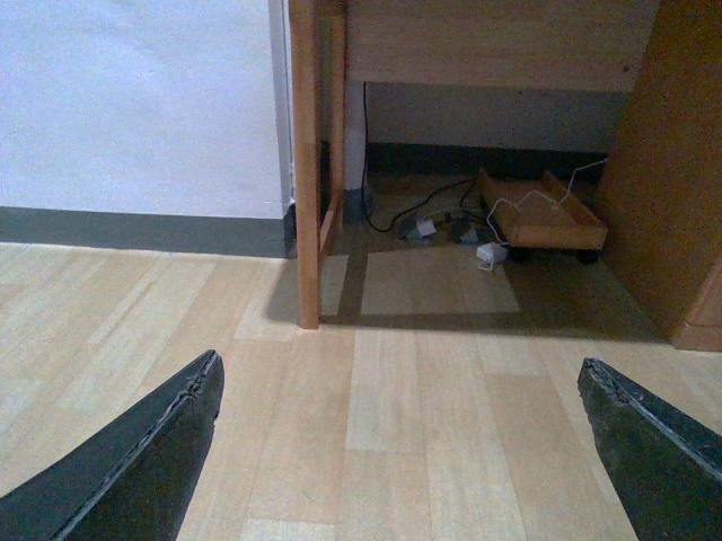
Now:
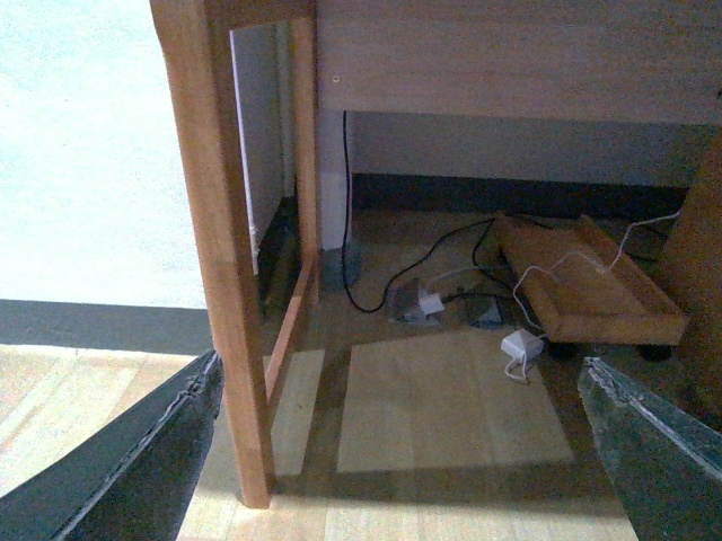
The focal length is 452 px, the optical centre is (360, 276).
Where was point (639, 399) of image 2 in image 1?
on the gripper
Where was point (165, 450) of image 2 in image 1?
on the gripper
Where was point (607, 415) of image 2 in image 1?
on the gripper
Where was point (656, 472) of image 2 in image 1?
on the gripper
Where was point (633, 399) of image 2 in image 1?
on the gripper
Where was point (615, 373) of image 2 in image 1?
on the gripper
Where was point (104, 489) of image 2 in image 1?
on the gripper
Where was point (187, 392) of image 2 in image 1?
on the gripper
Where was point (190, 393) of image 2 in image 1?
on the gripper
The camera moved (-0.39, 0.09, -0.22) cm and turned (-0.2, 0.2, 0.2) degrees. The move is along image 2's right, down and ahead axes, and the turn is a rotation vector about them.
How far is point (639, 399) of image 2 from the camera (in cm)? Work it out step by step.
Match in image 1: it moves with the camera, so can't triangulate
Estimated depth ≈ 8.4 cm
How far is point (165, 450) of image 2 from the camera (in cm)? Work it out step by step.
Match in image 1: it moves with the camera, so can't triangulate
Estimated depth ≈ 7.7 cm
